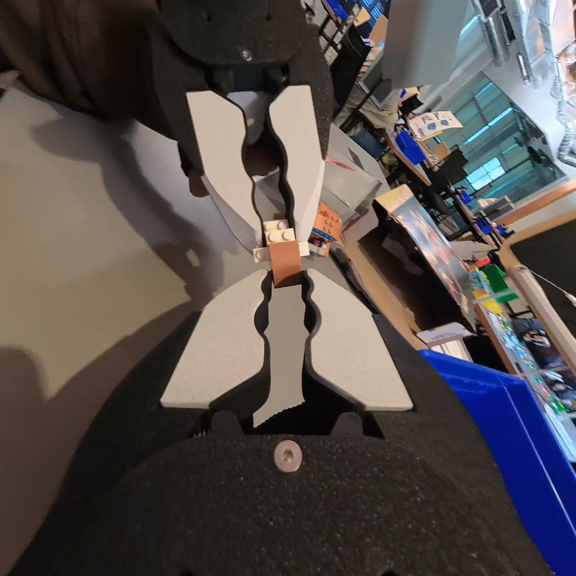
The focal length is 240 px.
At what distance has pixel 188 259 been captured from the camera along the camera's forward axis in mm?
211

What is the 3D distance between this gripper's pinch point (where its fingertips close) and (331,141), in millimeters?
615

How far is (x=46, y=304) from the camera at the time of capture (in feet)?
0.457

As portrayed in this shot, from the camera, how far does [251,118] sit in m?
0.153

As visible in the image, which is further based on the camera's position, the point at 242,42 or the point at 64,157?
the point at 64,157

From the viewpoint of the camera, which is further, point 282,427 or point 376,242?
point 376,242

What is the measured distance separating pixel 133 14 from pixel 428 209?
15.335 ft

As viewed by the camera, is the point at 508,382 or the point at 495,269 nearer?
the point at 508,382

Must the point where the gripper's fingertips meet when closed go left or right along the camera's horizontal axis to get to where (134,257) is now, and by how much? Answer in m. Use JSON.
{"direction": "left", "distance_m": 0.115}

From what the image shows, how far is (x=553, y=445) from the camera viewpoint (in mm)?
292

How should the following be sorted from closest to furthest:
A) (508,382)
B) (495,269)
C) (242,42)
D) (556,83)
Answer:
(242,42)
(508,382)
(495,269)
(556,83)

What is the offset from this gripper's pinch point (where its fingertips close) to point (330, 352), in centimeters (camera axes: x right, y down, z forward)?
(1.4, 3.0, -6.6)

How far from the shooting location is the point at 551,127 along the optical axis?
4.939 metres

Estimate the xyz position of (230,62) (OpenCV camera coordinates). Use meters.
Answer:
(-0.029, -0.114, 0.123)

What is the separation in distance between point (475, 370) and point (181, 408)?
284 mm

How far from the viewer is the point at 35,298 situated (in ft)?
0.451

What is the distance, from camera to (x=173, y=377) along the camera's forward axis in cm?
6.9

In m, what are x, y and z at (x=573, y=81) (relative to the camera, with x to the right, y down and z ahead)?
(5.143, -3.712, 4.349)

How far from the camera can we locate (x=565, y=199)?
4.733 meters

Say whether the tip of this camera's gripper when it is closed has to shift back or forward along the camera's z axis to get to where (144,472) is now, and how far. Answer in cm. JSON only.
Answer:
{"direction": "back", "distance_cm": 9.7}

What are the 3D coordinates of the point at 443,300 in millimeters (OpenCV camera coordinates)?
(310, 25, 483)

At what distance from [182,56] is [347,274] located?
0.290 meters

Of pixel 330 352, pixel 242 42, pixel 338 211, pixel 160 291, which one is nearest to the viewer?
pixel 330 352

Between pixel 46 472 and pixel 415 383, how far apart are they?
166mm

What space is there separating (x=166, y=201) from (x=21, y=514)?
0.214m

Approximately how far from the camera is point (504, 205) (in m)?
3.133

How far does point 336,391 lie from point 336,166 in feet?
1.080
